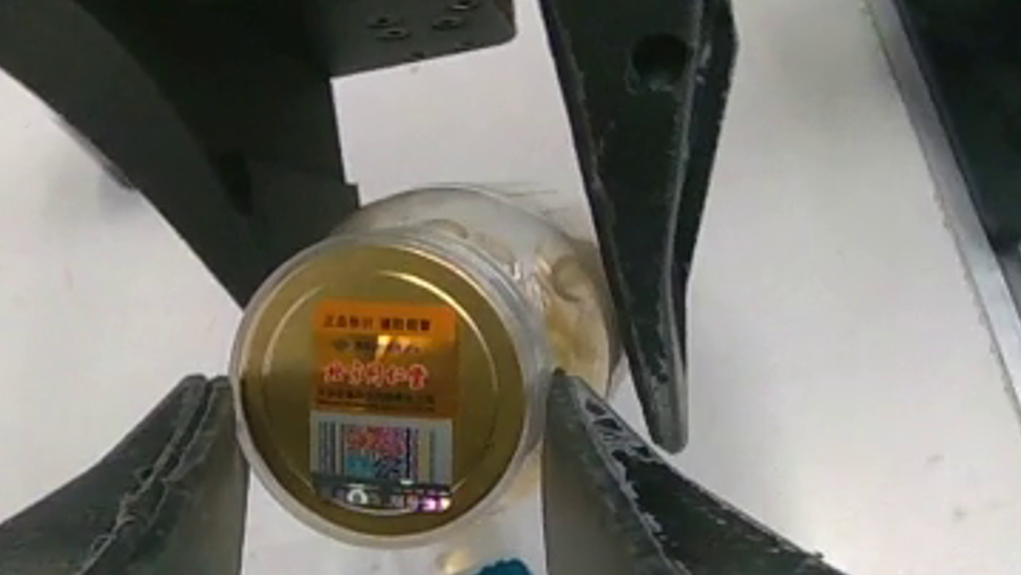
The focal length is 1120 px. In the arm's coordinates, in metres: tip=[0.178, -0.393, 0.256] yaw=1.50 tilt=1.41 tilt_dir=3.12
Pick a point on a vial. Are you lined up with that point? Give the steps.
Vial: pixel (402, 348)
Spot straight below the gripper: (400, 408)
Offset right in the picture ~ 0.005 m
Offset up in the picture ~ 0.000 m
Picture right, in the arm's axes = (cos(yaw), sin(yaw)) = (cos(1.50), sin(1.50)) = (0.071, 0.997)
Picture up, in the arm's axes = (-sin(yaw), cos(yaw)) = (-0.997, 0.071)
Move = offset right * picture right + offset up * picture up = 0.005 * (0.071, 0.997) + 0.000 * (-0.997, 0.071) = (0.000, 0.005) m
Goal = tip + move = (0.178, -0.393) + (0.000, 0.005) = (0.178, -0.388) m
Length of the move = sqrt(0.000**2 + 0.005**2) = 0.005 m
Lined up (within 0.02 m)? 0.005 < 0.02, so yes
